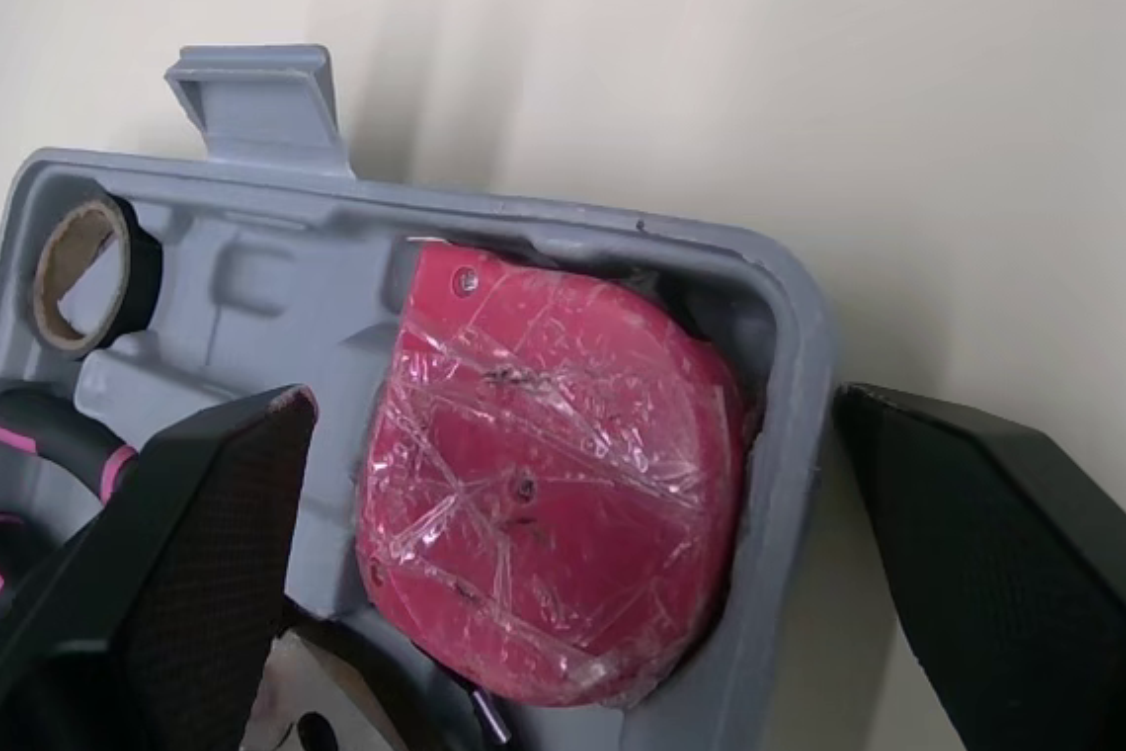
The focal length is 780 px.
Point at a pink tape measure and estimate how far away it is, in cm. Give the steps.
Position in the image: (558, 475)
Edges: (499, 694), (603, 280)
Span in pixels = sqrt((603 - 499)**2 + (694 - 280)**2) = 427 px
True span ~ 5.6 cm
Distance = focal length * true span / span in pixels = 780 * 5.6 / 427 = 10.2 cm
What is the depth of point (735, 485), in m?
0.09
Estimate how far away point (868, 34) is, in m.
0.11
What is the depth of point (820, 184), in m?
0.11
